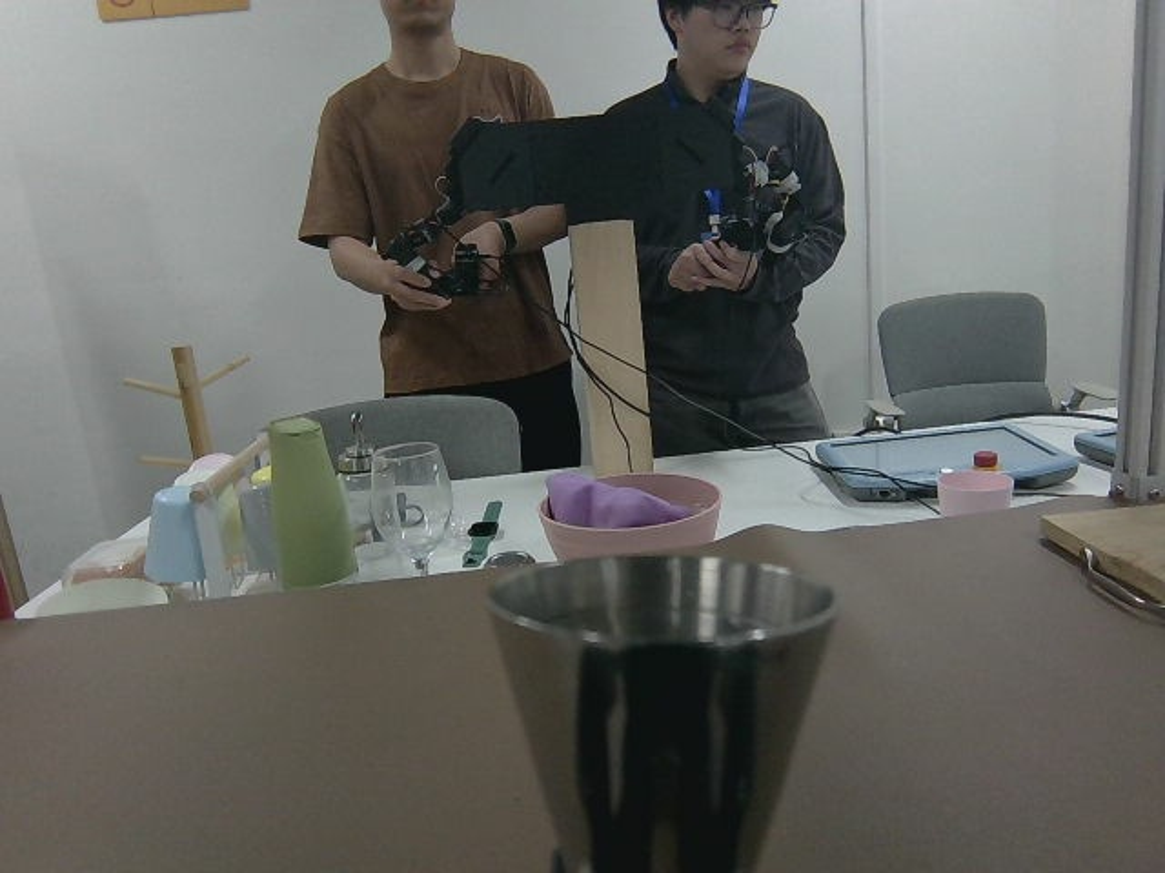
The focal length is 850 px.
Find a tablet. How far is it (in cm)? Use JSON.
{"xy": [880, 464], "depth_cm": 117.3}
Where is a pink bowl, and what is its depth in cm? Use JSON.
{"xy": [572, 541], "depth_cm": 83.2}
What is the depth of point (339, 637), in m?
0.623
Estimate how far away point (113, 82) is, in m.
2.318
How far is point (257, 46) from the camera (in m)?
2.341
